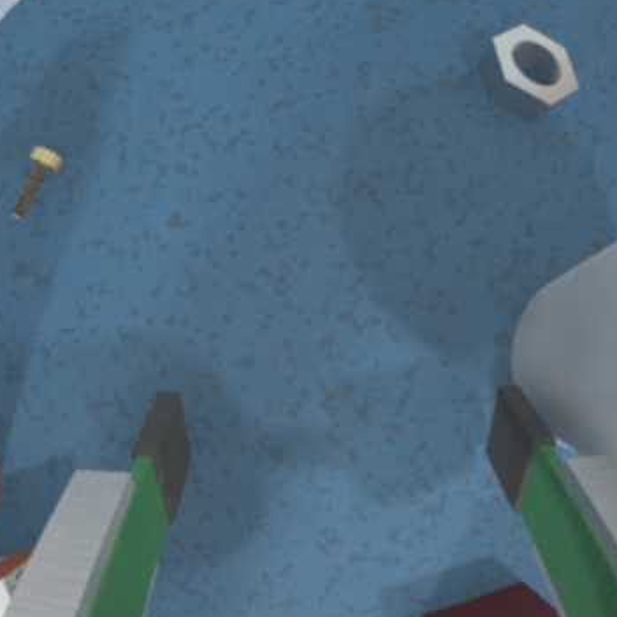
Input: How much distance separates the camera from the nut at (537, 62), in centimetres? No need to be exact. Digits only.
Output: 16
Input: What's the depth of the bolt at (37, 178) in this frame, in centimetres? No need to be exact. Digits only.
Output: 15
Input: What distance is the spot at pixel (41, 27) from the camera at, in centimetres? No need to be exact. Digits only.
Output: 16
